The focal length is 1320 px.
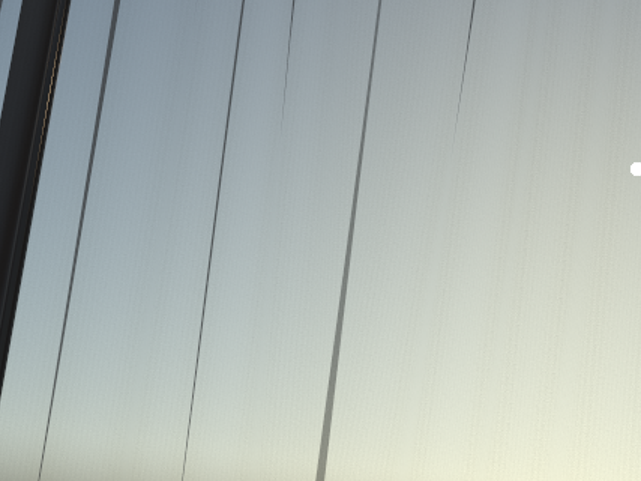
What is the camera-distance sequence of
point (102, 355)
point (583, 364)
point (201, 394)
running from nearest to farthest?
point (583, 364)
point (201, 394)
point (102, 355)

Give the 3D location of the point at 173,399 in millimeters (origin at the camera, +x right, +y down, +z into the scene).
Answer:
(-233, 253, 2134)

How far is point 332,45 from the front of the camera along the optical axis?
87.6 inches

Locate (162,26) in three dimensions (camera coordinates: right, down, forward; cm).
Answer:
(-27, -36, 234)

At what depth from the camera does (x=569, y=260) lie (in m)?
2.00

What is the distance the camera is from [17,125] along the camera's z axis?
238 centimetres

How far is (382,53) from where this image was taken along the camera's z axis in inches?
85.3

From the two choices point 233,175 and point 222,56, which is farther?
point 222,56

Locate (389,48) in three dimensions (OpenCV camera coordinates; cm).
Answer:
(11, -31, 216)

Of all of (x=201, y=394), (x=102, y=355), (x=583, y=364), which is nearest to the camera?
(x=583, y=364)

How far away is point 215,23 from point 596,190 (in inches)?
29.0

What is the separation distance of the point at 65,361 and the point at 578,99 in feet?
2.99

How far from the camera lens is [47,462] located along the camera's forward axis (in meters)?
2.11

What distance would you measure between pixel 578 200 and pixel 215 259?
0.57m

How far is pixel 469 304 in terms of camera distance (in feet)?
6.50

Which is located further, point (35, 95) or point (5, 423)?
point (35, 95)

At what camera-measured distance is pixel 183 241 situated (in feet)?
7.19

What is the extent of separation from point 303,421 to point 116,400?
34 cm

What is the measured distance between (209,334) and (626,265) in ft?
2.13

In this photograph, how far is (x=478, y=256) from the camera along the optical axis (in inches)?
78.9

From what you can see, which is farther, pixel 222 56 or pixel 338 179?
pixel 222 56

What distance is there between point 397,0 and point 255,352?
2.02ft

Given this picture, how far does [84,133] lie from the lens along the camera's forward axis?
2363mm
